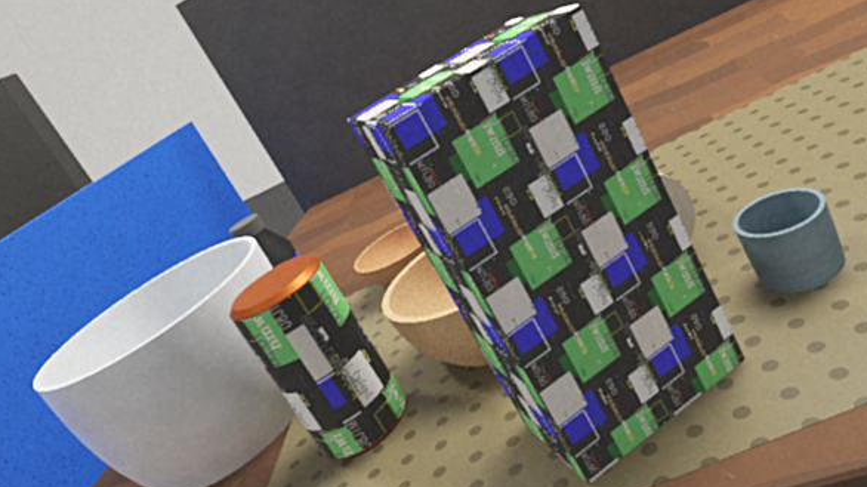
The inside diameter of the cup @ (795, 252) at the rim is 0.044 meters.
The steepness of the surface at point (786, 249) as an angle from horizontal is 89 deg.
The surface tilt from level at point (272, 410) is 71 deg.
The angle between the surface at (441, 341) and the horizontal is 78 deg.
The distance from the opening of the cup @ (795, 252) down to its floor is 0.033 meters.
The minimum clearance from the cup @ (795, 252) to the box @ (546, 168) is 0.049 meters.
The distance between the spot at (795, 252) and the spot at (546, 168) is 0.161 meters.
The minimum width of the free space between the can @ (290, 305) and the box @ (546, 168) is 0.099 meters.
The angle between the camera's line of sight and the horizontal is 19 deg.
